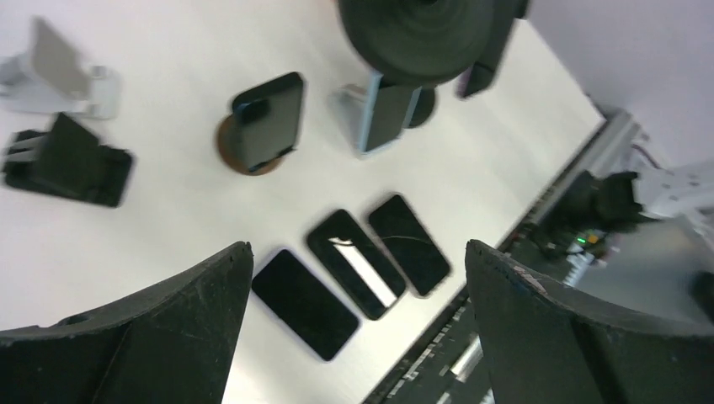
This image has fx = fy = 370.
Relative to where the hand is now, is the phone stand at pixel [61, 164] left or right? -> left
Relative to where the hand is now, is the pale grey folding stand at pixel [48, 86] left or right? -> left
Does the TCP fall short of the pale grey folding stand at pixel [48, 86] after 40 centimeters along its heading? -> nope
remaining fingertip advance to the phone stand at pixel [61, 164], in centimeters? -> 17.0 centimeters
